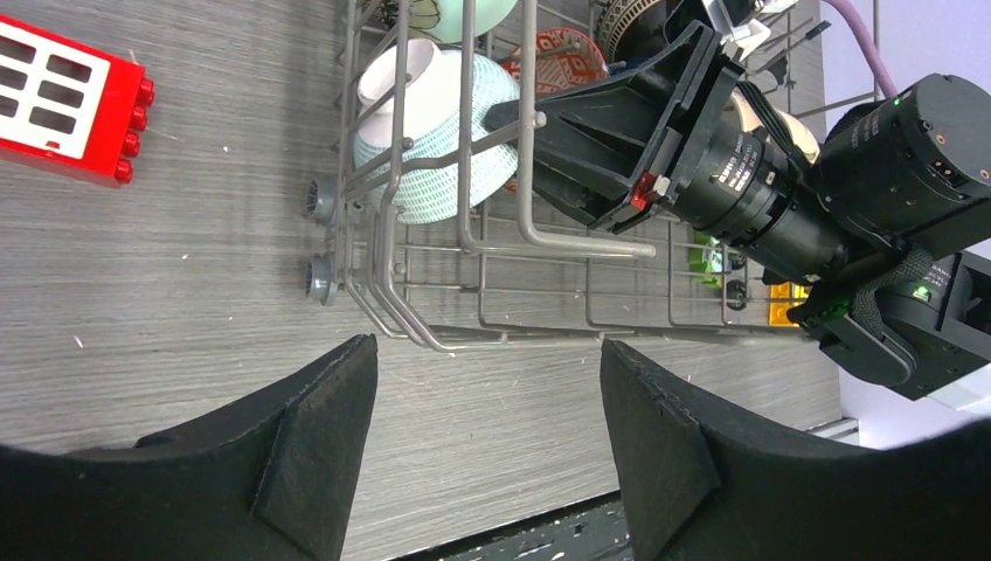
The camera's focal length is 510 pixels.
Q1. Does the hand's line of travel pass the bowl at 424,199 at a distance of 3.7 centimetres or less?
A1. No.

Q2. What distance along the pointing axis separates the jaws from the dish rack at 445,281? A rough figure will do. Say it as you would aloud.
A2. Eighteen centimetres.

Q3. Horizontally speaking, is the red block right of the tool tip?
A3. No.

Q4. Guess how far the red block is from the lens. A rough figure will do. Say it as you would aloud.
A4. Twenty-five centimetres.

Q5. What side-to-side motion aligns the claw with the dish rack? A rough figure will do. Say it as you would aloud.
A5. Left by four centimetres.

Q6. How far forward of the tool tip is the bowl at 424,199, along the tool axis? A rough figure will do. Say it as you would aloud.
A6. Twelve centimetres.

